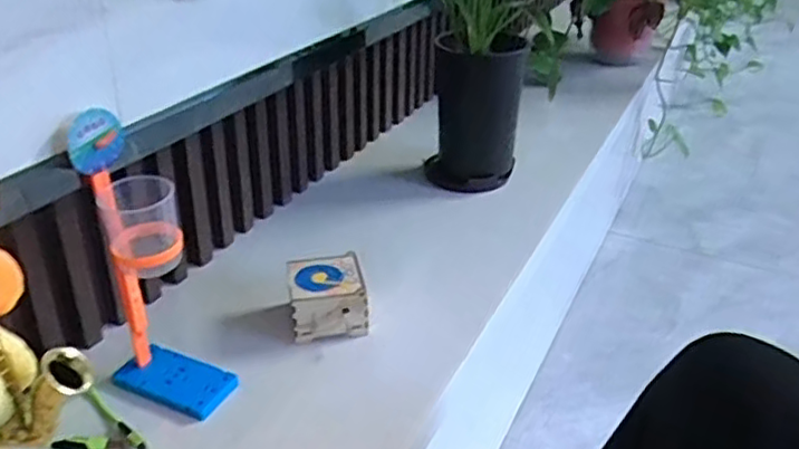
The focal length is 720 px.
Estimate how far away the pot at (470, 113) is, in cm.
97.1
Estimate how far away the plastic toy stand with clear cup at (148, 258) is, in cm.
56.9
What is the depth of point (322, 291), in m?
0.677
